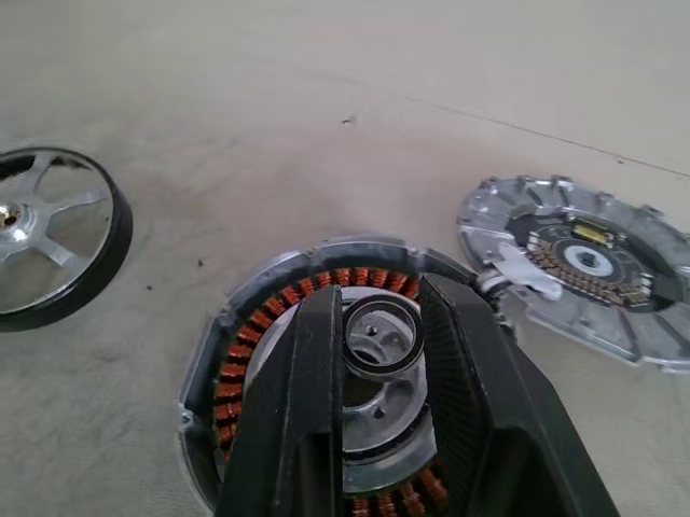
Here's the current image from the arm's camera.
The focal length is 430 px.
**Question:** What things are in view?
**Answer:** A ring of copper windings in a metal housing, a spoked wheel with a black rim, a round metal cover with a circuit board, a small ring, and black gripper fingers.

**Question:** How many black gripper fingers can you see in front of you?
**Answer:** I can see two black gripper fingers.

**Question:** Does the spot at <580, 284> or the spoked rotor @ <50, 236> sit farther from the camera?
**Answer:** the spoked rotor @ <50, 236>

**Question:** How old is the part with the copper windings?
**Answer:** I can't tell how old it is from the photo.

